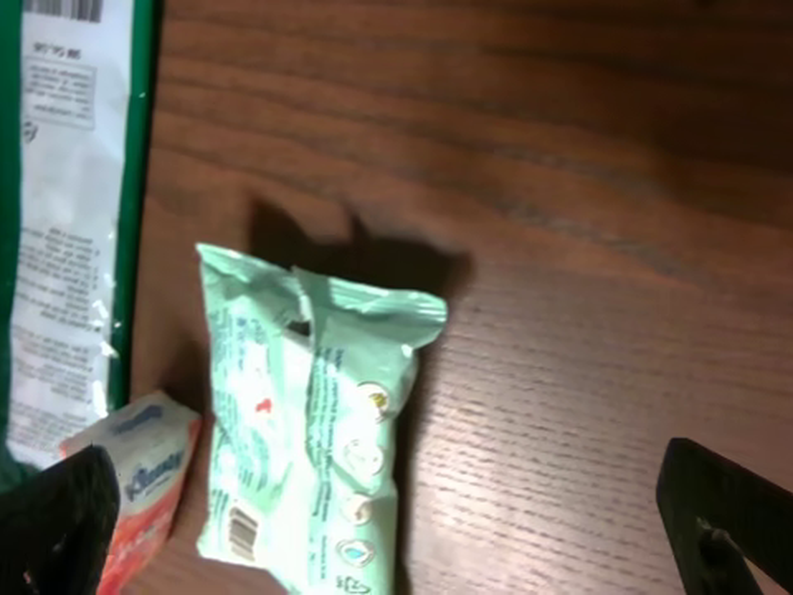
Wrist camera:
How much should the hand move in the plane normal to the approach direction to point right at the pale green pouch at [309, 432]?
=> Left 0.8 in, down 1.4 in
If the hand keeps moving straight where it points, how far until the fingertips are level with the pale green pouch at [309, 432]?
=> About 2.4 in
